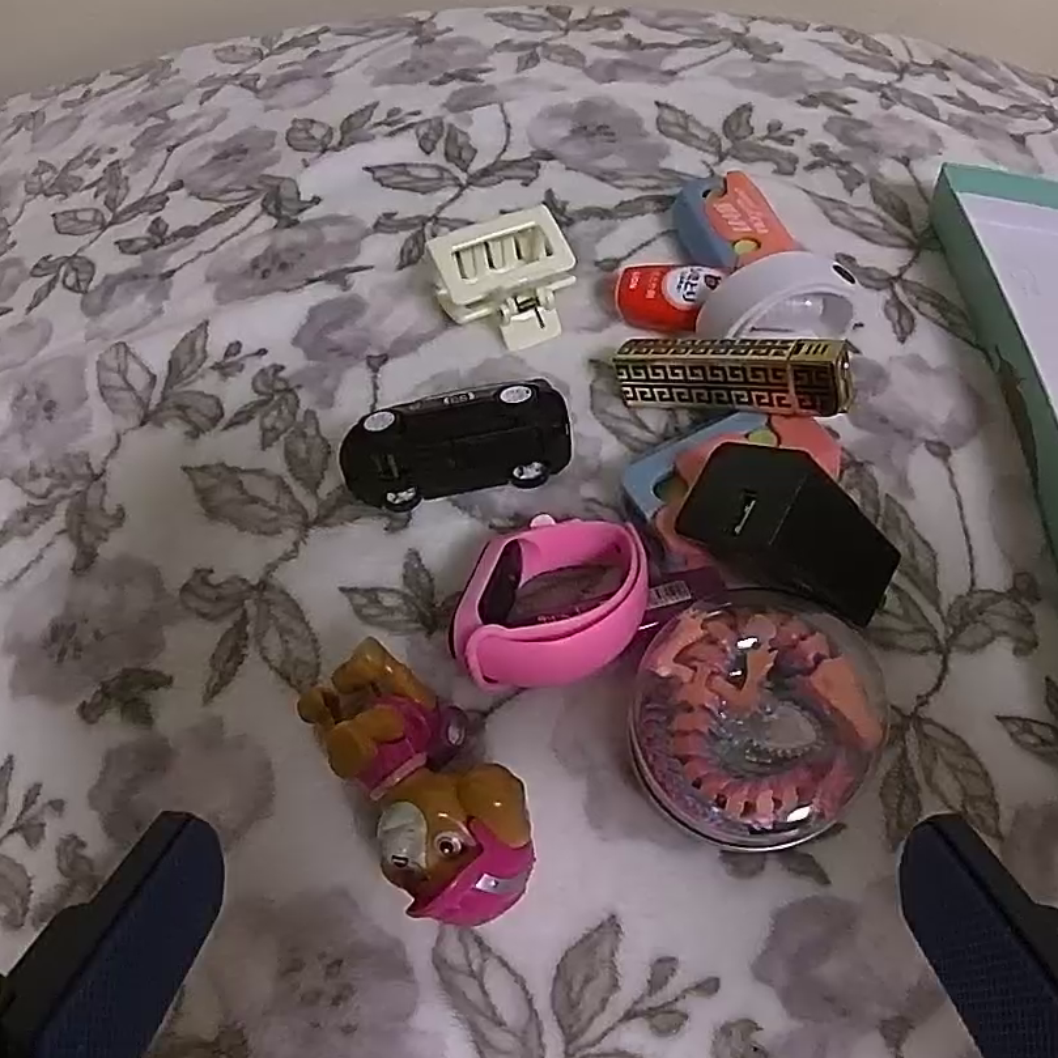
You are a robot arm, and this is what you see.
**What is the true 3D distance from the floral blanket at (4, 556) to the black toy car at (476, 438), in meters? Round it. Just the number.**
0.20

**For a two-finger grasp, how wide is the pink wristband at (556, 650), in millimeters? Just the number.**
49

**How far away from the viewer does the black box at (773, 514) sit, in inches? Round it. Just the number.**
8

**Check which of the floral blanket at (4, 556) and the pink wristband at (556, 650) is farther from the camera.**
floral blanket

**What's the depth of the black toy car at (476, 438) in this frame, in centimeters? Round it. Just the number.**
25

